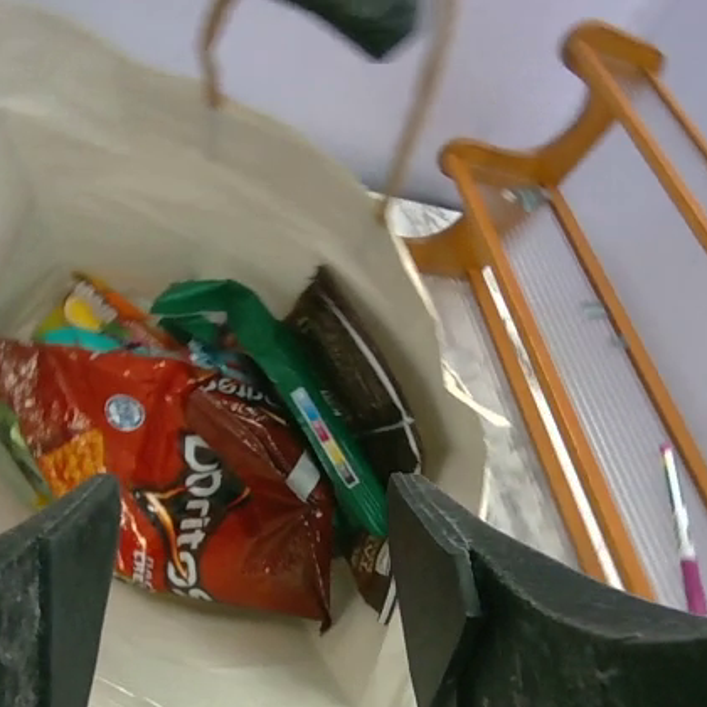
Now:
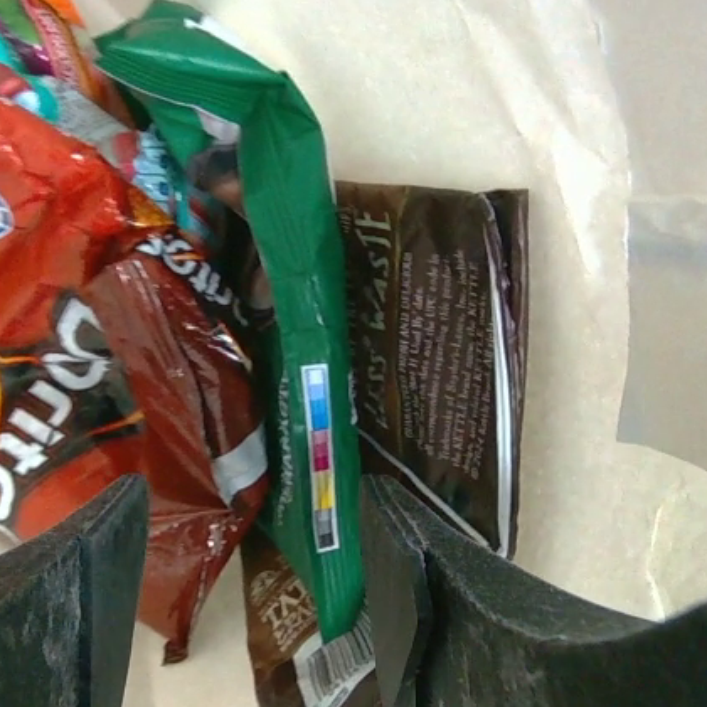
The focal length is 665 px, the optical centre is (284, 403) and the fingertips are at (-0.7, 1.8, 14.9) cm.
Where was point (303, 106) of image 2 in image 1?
[241, 287]
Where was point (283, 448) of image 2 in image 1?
[316, 451]
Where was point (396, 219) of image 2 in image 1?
[303, 309]
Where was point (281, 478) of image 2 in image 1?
[326, 470]
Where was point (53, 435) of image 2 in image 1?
[204, 520]
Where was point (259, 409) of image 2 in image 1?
[299, 441]
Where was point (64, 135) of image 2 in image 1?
[153, 357]
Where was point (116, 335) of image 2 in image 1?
[211, 439]
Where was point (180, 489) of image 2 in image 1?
[279, 509]
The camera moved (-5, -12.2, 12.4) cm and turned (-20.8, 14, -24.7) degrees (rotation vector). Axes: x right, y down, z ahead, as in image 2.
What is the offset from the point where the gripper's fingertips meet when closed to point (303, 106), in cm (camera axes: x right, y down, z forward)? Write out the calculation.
Same point in image 1: (241, 287)
Lens distortion: small
Without the rotation = (241, 287) rotated by (20.8, -14, 24.7) degrees = (179, -44)
Parallax in y = -44 - 106 = -150 px
Pixels from centre = -44 - 403 = -447 px
Depth = (focal length * move down - pixels from centre * move ahead) / parallax = (665 * (-12.2) - (-447) * 12.4) / (-150) = (-8113 - (-5542.8)) / (-150) = -2570.2 / (-150) = 17.1 cm
Right of the camera = (x - centre x) * depth / focal length = (303 - 284) * 17.1 / 665 = 0.5 cm
Down from the camera = (y - centre y) * depth / focal length = (106 - 403) * 17.1 / 665 = -7.6 cm
From the fingertips = (right, down, depth) - fingertips = (0.5, -7.6, 17.1) - (-0.7, 1.8, 14.9) = (1.2, -9.4, 2.2) cm
Is that point where the fingertips would close? no
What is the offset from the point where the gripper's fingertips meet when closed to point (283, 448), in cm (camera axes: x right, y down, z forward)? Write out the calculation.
Same point in image 1: (316, 451)
Lens distortion: small
Without the rotation = (316, 451) rotated by (20.8, -14, 24.7) degrees = (183, 182)
Parallax in y = 182 - 448 = -266 px
Pixels from centre = 182 - 403 = -221 px
Depth = (focal length * move down - pixels from centre * move ahead) / parallax = (665 * (-12.2) - (-221) * 12.4) / (-266) = (-8113 - (-2740.4)) / (-266) = -5372.6 / (-266) = 20.2 cm
Right of the camera = (x - centre x) * depth / focal length = (283 - 284) * 20.2 / 665 = 0.0 cm
Down from the camera = (y - centre y) * depth / focal length = (448 - 403) * 20.2 / 665 = 1.4 cm
From the fingertips = (right, down, depth) - fingertips = (0.0, 1.4, 20.2) - (-0.7, 1.8, 14.9) = (0.7, -0.4, 5.3) cm
Is that point where the fingertips would close? no
